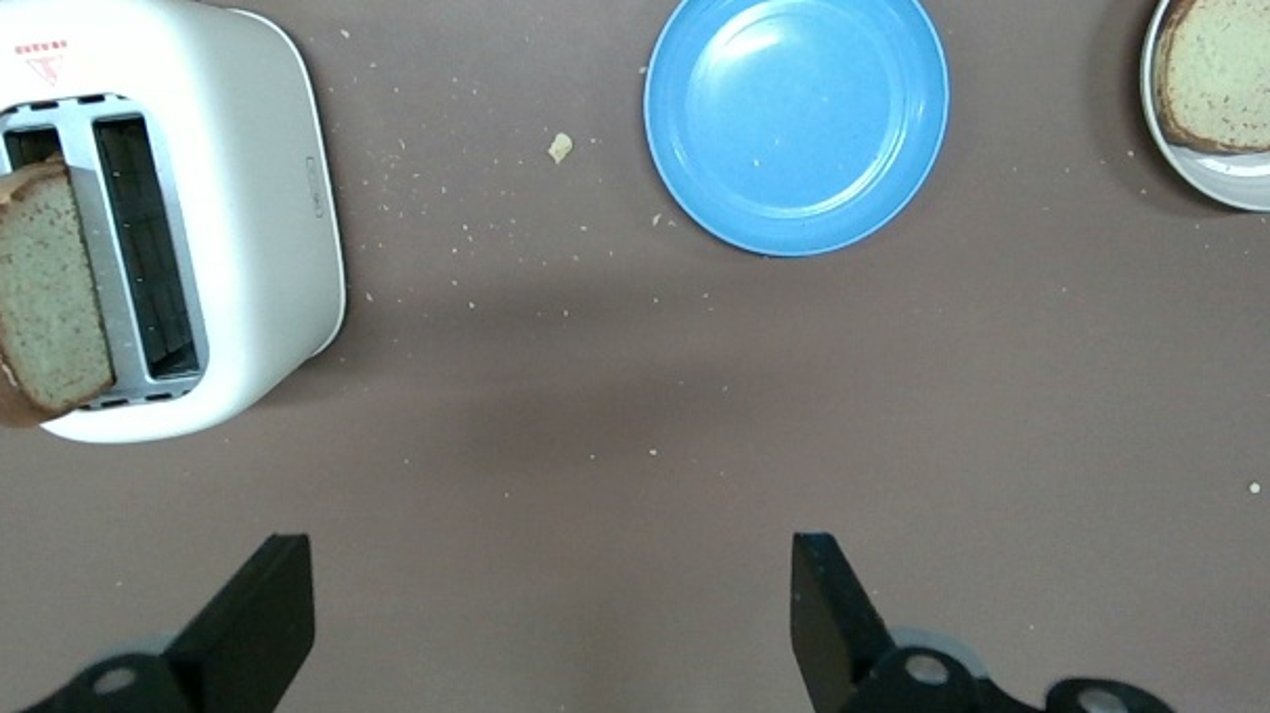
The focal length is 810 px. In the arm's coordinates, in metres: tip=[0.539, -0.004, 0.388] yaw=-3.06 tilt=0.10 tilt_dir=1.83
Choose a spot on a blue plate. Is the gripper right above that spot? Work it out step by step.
Blue plate: pixel (797, 101)
Where the gripper would land: (581, 224)
Gap right in the picture ≈ 0.145 m
Gap up in the picture ≈ 0.080 m
Picture right, in the arm's axes = (cos(yaw), sin(yaw)) = (cos(-3.06), sin(-3.06)) = (-0.997, -0.082)
Picture up, in the arm's axes = (-sin(yaw), cos(yaw)) = (0.082, -0.997)
Move = gap right × picture right + gap up × picture up = 0.145 × (-0.997, -0.082) + 0.080 × (0.082, -0.997) = (-0.138, -0.092) m
New position = tip + move = (0.539, -0.004) + (-0.138, -0.092) = (0.401, -0.096) m
Length of the move = √((-0.138)² + (-0.092)²) = 0.166 m
Lined up (within 0.02 m)? 0.166 ≥ 0.02, so no
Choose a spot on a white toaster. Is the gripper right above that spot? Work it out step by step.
White toaster: pixel (244, 196)
Where the gripper would land: (581, 224)
Gap right in the picture ≈ -0.165 m
Gap up in the picture ≈ 0.043 m
Picture right, in the arm's axes = (cos(yaw), sin(yaw)) = (cos(-3.06), sin(-3.06)) = (-0.997, -0.082)
Picture up, in the arm's axes = (-sin(yaw), cos(yaw)) = (0.082, -0.997)
Move = gap right × picture right + gap up × picture up = -0.165 × (-0.997, -0.082) + 0.043 × (0.082, -0.997) = (0.168, -0.029) m
New position = tip + move = (0.539, -0.004) + (0.168, -0.029) = (0.707, -0.033) m
Length of the move = √(0.168² + (-0.029)²) = 0.170 m
Lined up (within 0.02 m)? 0.170 ≥ 0.02, so no
